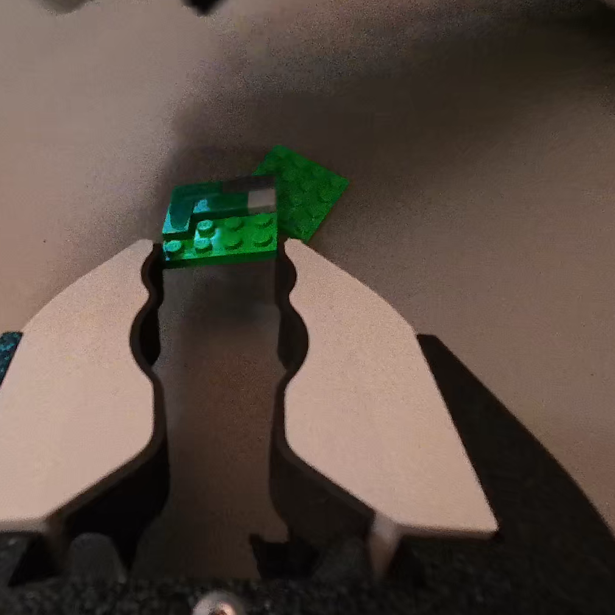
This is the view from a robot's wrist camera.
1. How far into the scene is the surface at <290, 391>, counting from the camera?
approx. 83 mm
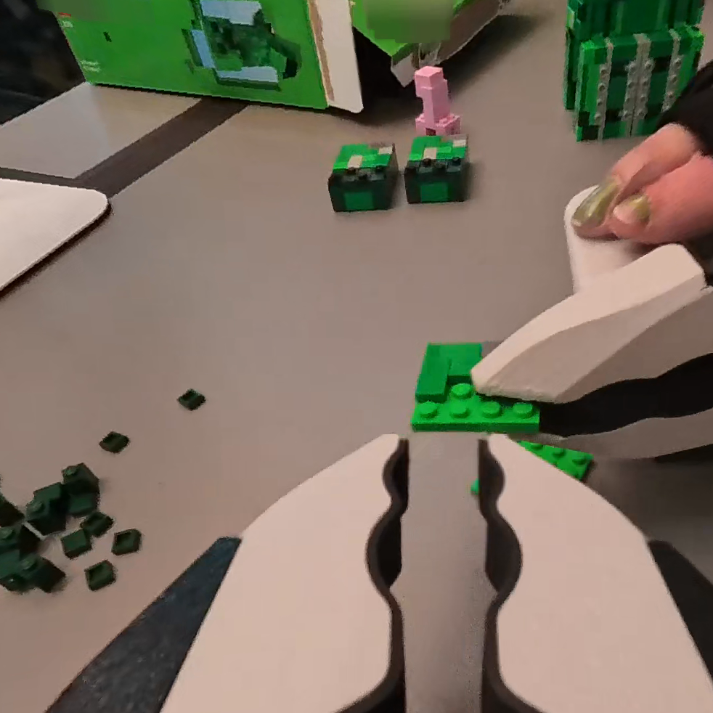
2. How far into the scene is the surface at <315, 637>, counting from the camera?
approx. 73 mm
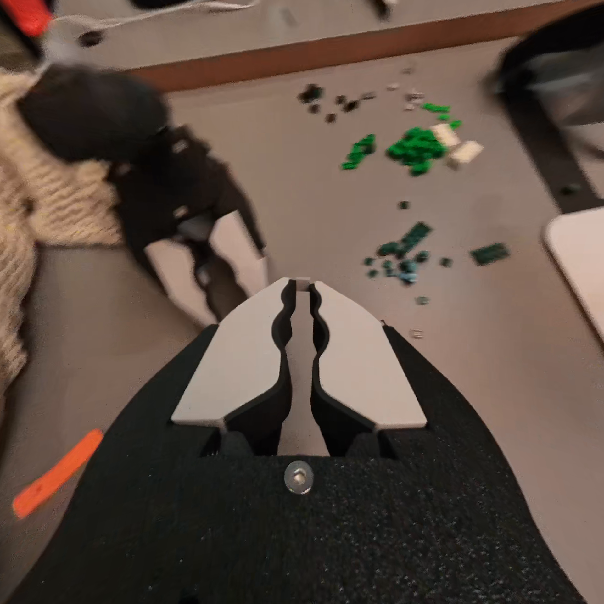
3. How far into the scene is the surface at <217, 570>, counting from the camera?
approx. 39 mm
